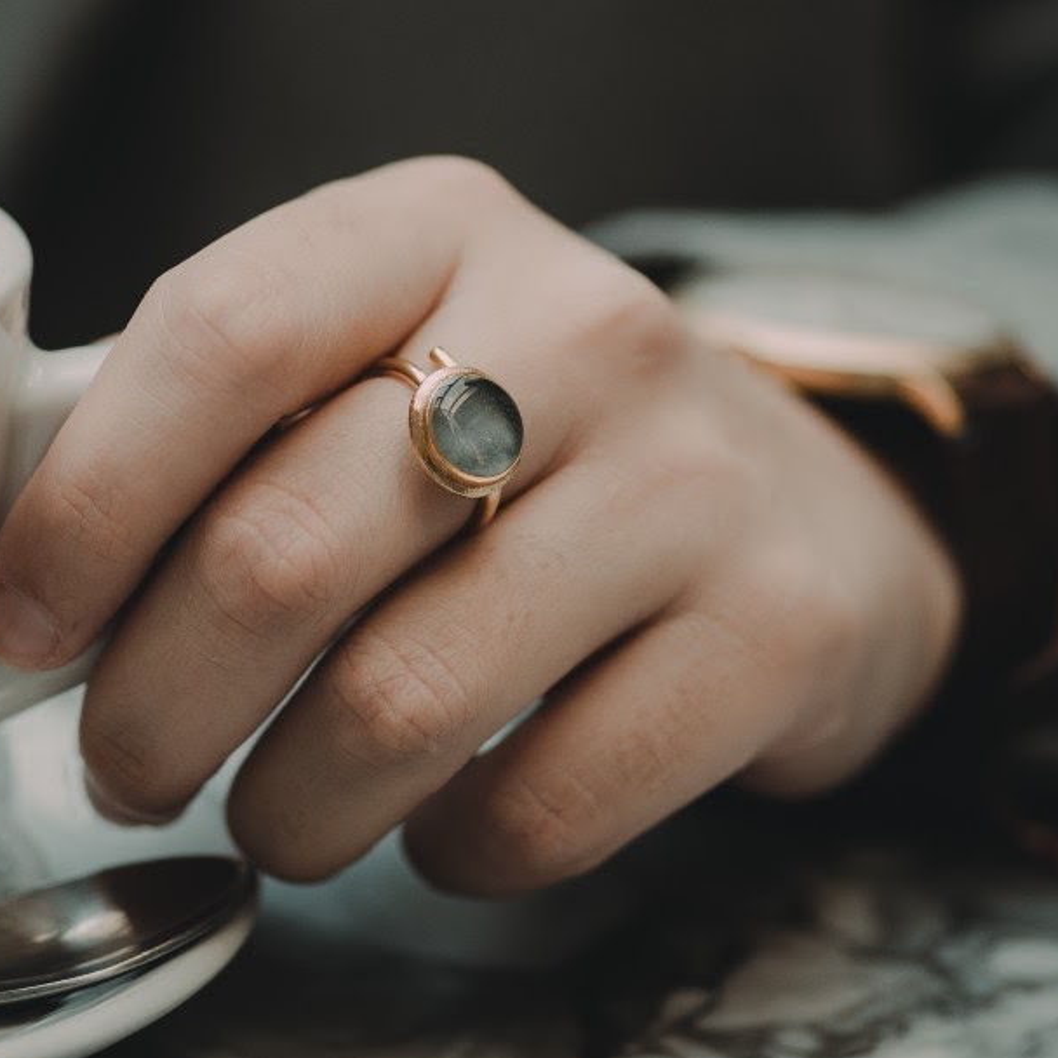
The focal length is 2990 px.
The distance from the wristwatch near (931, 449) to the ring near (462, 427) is 103 millimeters.
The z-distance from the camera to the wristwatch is 397 millimeters.
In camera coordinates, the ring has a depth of 316 millimeters.
